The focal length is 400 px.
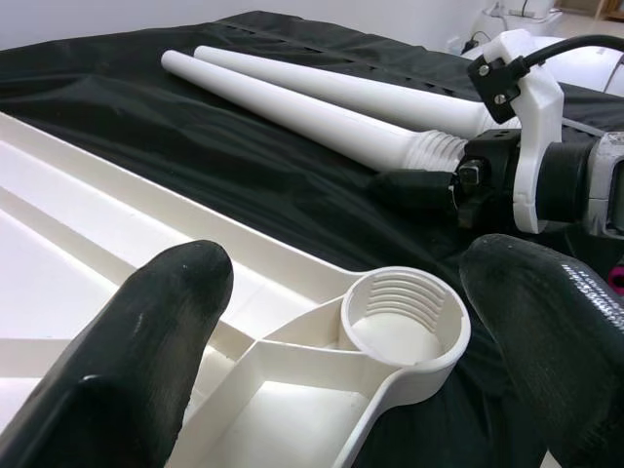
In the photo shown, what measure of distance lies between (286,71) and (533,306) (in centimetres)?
36.5

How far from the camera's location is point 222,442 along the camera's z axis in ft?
0.491

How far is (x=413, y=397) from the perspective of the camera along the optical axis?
16.3cm

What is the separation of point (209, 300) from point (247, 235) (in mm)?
123

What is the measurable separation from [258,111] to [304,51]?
0.653 ft

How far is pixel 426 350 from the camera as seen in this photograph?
17.5cm

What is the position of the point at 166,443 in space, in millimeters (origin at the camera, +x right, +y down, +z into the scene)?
(-26, 36, 67)

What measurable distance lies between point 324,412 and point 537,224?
15.8 centimetres

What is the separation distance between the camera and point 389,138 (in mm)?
287

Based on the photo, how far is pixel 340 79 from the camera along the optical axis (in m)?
0.364

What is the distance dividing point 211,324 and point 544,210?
19.6cm

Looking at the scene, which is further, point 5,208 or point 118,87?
point 118,87

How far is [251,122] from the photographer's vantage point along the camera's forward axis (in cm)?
34.1

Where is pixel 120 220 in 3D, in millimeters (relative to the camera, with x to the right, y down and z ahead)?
(-116, -7, 233)

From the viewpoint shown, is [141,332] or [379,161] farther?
[379,161]

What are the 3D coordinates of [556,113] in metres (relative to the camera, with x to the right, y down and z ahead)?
(0.126, -0.063, 0.207)

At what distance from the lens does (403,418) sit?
6.34 inches

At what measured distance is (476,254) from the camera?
0.092 m

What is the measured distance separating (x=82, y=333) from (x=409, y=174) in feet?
0.730

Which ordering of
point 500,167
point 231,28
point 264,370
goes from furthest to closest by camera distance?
point 231,28
point 500,167
point 264,370

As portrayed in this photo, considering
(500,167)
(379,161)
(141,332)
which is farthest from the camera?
(379,161)

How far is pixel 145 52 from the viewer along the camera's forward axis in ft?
1.479
